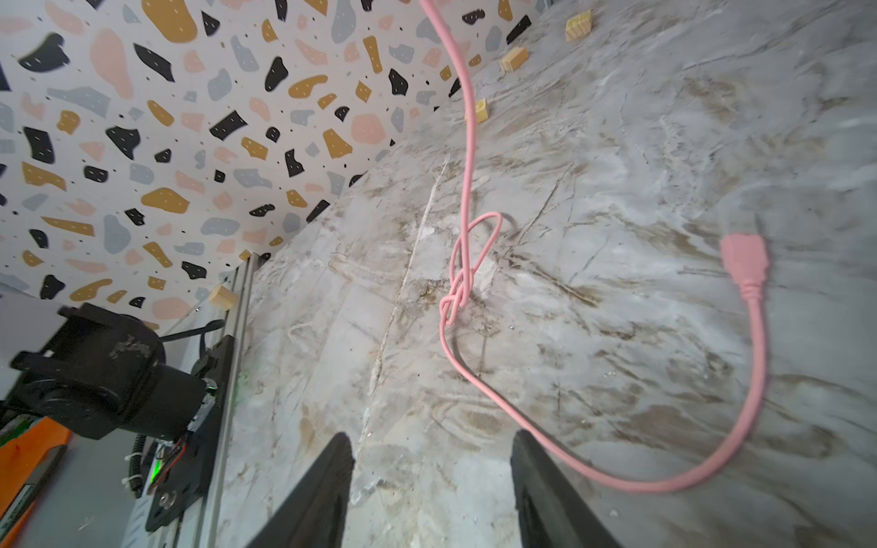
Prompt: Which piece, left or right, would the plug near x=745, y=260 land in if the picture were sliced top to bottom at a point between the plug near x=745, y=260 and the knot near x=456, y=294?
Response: Right

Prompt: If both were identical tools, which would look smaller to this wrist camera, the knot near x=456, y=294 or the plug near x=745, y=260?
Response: The knot

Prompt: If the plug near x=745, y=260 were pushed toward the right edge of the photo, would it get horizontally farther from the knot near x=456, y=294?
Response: Yes

